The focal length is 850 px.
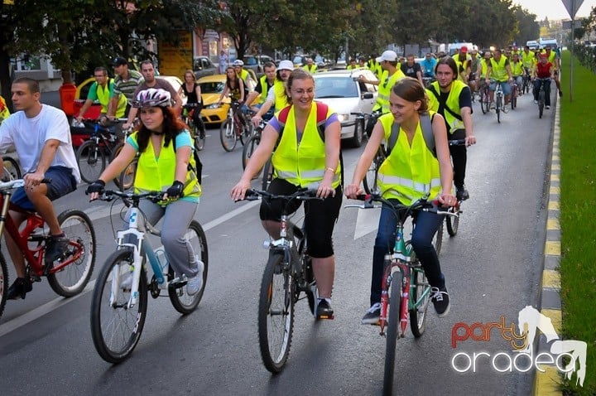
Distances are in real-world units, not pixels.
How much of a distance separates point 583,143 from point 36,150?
33.9ft

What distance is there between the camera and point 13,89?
6434 millimetres

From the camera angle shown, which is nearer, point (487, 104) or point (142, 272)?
point (142, 272)

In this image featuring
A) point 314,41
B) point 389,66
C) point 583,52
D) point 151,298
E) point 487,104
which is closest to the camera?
point 151,298

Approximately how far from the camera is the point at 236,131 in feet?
56.3

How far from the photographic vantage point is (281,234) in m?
5.06

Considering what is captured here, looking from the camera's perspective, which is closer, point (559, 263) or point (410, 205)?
point (410, 205)

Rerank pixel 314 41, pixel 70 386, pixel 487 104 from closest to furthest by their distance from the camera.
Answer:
pixel 70 386 < pixel 487 104 < pixel 314 41

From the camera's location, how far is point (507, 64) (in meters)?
21.8

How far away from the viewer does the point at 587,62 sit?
60.7 meters

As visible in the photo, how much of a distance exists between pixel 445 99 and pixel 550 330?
3987 millimetres

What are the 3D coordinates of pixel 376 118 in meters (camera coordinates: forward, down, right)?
(12.90, -1.21, 1.19)

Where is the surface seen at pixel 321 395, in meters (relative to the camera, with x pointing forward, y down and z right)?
(4.74, 1.10, 0.13)

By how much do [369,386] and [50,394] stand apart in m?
1.81

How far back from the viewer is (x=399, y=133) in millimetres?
5254

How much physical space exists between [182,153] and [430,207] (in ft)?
5.88

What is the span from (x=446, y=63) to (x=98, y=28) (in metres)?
17.4

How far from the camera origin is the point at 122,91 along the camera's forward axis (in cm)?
1266

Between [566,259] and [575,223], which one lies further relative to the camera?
[575,223]

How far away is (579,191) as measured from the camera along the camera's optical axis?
9906 mm

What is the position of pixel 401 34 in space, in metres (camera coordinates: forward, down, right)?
(71.94, -13.86, 8.81)

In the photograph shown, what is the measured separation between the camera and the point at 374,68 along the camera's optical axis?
93.4 ft

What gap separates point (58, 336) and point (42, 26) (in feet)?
51.1
